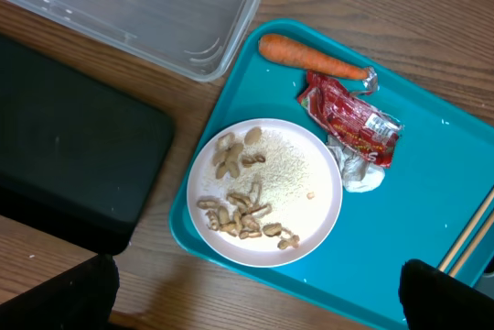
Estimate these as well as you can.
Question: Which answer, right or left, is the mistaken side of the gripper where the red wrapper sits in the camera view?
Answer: Left

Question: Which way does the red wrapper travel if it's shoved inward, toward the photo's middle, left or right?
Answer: Left

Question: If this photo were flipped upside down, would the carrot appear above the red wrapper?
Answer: No

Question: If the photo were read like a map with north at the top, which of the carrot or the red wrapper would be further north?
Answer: The carrot

